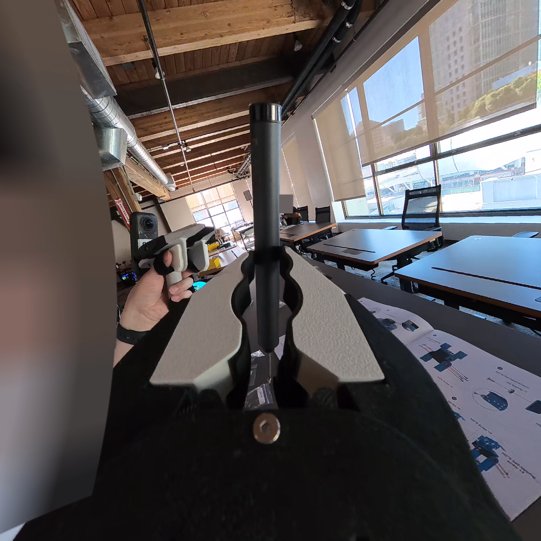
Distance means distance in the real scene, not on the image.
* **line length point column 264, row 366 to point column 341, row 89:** 506.1 centimeters
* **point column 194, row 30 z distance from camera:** 239.3 centimeters
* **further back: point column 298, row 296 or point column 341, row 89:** point column 341, row 89
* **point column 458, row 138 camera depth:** 294.4 centimeters
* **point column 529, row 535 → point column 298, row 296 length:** 30.7 centimeters
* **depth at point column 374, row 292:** 63.1 centimeters
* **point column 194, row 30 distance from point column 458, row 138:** 338.6 centimeters
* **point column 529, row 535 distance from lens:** 18.9 centimeters
